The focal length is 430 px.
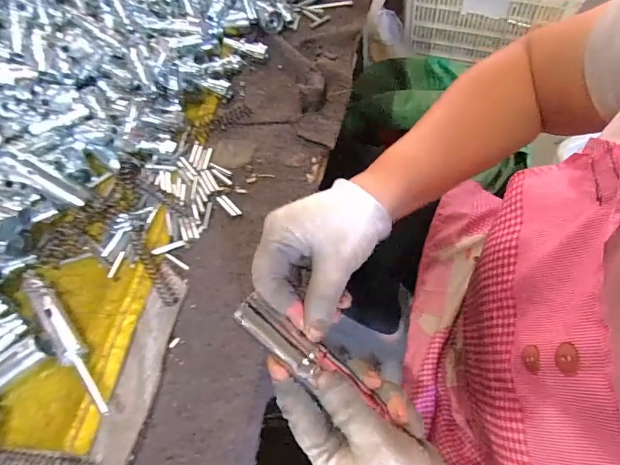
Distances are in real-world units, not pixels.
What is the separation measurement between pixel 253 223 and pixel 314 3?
0.330 m

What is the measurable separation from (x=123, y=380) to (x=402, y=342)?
0.649 meters

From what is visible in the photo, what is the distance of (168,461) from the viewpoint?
1.095 ft

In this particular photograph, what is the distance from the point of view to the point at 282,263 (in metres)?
0.300

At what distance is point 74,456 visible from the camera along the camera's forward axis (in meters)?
0.339

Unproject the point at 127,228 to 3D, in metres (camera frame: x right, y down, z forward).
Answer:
(-0.168, -0.004, 0.426)

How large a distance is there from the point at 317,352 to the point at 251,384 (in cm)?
8.3

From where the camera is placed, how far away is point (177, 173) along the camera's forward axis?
0.450 meters

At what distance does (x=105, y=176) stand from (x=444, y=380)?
17.33 inches

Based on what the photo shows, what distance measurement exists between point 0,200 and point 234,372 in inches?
10.25

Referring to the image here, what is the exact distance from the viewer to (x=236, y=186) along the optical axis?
0.438m

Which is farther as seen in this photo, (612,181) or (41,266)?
(41,266)

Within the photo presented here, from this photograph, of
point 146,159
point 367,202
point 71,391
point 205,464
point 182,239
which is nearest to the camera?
point 367,202

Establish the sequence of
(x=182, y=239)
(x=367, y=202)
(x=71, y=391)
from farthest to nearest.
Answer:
(x=182, y=239)
(x=71, y=391)
(x=367, y=202)

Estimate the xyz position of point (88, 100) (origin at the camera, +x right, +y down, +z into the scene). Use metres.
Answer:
(-0.215, -0.132, 0.447)

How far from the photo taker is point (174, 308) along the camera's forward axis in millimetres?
384

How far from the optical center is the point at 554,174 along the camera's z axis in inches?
10.32

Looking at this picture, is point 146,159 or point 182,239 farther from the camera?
point 146,159

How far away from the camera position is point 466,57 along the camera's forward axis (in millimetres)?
1227

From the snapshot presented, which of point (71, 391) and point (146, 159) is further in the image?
point (146, 159)

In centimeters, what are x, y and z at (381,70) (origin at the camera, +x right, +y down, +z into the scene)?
(13.8, -30.8, 78.1)

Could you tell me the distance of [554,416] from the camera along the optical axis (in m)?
0.223

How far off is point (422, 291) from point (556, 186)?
30.3cm
